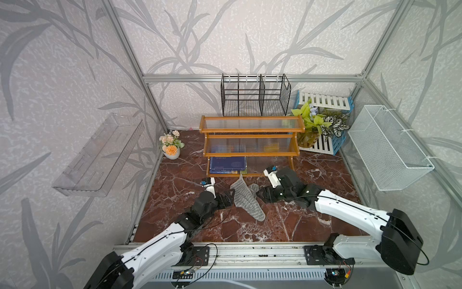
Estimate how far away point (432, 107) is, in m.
0.640
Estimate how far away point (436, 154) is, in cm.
62.4
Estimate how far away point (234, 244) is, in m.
0.794
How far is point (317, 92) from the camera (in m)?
1.065
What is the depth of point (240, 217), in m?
0.861
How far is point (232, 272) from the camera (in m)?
0.716
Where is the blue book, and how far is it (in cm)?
(238, 165), 99.5 cm
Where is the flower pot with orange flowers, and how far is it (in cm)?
(171, 145), 99.3 cm
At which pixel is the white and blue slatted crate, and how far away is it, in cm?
(344, 105), 97.5 cm
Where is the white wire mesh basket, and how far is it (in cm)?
(397, 156), 63.1 cm
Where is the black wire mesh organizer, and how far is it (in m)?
(242, 95), 1.070 m
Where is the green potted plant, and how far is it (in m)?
(317, 124), 0.924 m
